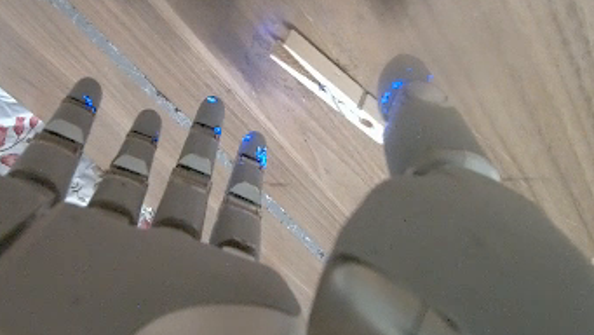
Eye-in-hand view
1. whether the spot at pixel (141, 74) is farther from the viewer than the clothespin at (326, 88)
yes
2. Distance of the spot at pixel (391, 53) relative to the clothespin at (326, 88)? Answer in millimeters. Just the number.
40
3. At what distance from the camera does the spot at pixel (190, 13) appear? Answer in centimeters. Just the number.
19.5
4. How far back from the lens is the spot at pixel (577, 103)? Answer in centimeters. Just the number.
16.5
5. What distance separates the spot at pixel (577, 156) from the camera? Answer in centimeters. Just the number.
18.6
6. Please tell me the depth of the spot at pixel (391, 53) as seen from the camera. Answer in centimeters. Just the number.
17.4
